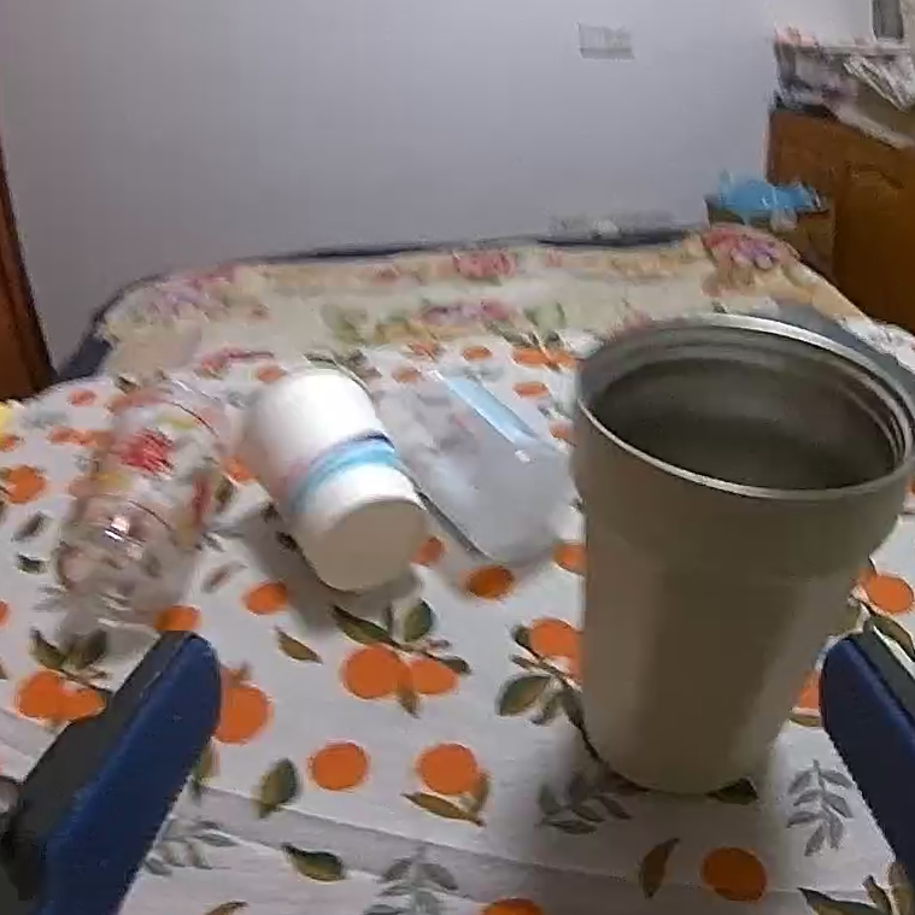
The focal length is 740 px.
Between the white paper cup at (x=318, y=446) and the beige metal tumbler at (x=746, y=457), which would max() with key set to pixel x return, the white paper cup at (x=318, y=446) or the beige metal tumbler at (x=746, y=457)?
A. the white paper cup
B. the beige metal tumbler
=> B. the beige metal tumbler
Shove the beige metal tumbler at (x=746, y=457) toward the white paper cup at (x=318, y=446): does it go right or left in this picture?
A. right
B. left
=> B. left
